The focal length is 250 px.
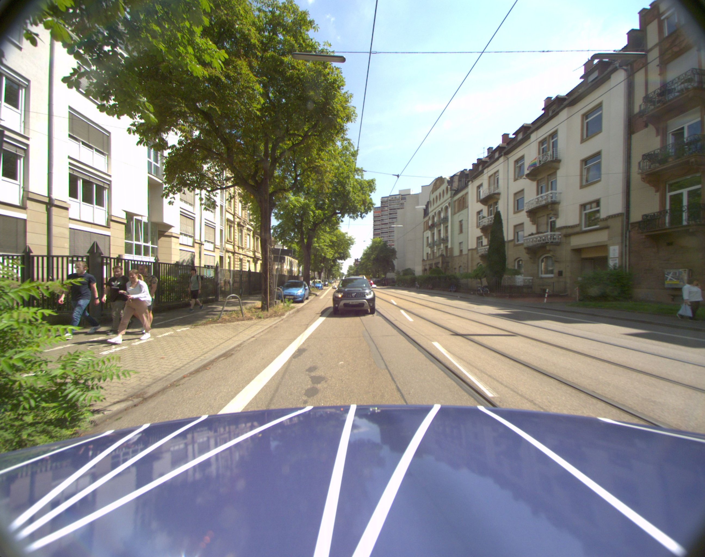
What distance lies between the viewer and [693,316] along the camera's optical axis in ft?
29.9

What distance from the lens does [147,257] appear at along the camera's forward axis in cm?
1783

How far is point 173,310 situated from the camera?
35.0ft

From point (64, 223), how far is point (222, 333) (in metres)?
11.5

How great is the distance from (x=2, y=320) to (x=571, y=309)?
1876 centimetres

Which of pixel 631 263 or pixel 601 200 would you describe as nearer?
pixel 631 263

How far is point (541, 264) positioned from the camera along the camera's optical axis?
23064 millimetres

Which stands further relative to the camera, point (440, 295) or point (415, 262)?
point (415, 262)

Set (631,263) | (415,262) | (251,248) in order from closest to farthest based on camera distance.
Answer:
(631,263) → (251,248) → (415,262)

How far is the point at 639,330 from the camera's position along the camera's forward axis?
8.28 m

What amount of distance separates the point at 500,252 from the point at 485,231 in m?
11.2

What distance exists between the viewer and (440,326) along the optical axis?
8344 millimetres

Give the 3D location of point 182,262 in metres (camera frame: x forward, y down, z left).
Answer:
(20.73, -1.57, 14.37)

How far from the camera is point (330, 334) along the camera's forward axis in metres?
7.45

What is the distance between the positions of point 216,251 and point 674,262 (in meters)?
35.0

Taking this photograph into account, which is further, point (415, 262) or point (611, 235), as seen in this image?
point (415, 262)

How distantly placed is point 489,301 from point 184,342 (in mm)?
19110

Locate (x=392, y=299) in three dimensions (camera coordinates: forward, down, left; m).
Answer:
(18.69, 1.40, -2.88)

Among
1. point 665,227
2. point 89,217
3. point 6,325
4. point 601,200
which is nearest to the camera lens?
point 6,325

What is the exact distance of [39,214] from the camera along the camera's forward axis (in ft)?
35.5

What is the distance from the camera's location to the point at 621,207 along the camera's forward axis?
53.9ft

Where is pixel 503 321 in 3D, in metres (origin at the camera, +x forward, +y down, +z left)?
(9.42, 1.51, -5.68)

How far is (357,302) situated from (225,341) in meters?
5.16
